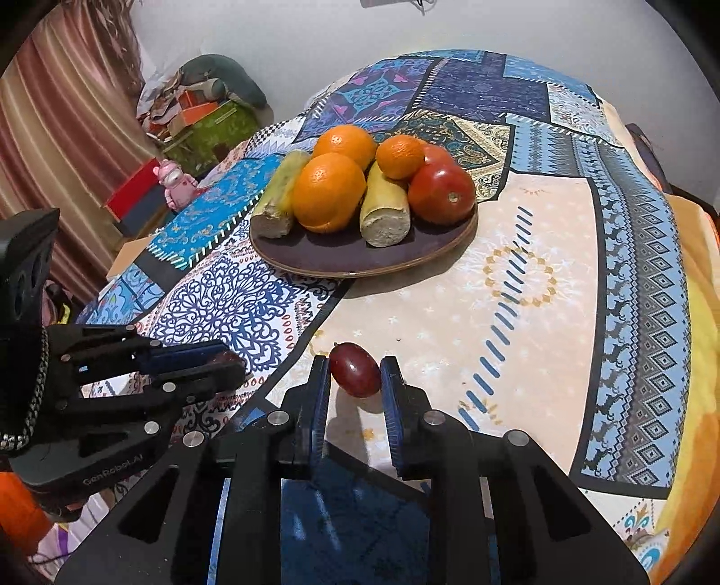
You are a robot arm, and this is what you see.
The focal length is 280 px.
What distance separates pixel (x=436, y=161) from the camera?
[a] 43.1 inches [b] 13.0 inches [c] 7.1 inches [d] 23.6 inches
c
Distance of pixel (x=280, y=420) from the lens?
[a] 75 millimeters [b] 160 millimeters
a
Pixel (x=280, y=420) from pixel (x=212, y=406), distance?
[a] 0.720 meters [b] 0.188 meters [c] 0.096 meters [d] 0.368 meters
c
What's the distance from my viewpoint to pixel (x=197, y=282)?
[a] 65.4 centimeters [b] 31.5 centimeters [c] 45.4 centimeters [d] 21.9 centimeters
d
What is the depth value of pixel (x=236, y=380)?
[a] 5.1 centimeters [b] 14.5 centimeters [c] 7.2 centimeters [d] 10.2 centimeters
b
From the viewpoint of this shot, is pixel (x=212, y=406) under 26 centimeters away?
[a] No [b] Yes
b
